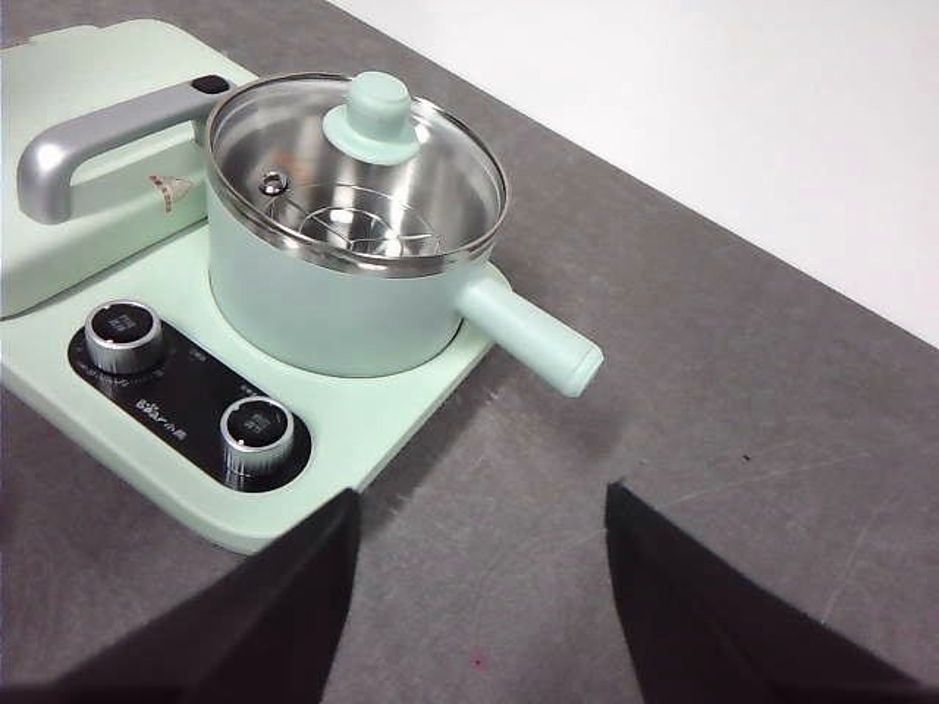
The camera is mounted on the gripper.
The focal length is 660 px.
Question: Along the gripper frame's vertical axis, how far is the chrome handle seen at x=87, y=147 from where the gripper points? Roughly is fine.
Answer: up by 0.05 m

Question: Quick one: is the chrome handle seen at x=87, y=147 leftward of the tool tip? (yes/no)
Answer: yes

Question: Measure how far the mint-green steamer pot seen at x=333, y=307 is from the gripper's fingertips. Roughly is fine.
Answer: roughly 0.22 m

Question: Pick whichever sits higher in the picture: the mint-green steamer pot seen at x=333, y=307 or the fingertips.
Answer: the mint-green steamer pot seen at x=333, y=307

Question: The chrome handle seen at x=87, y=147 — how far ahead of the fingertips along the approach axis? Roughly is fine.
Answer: roughly 0.24 m

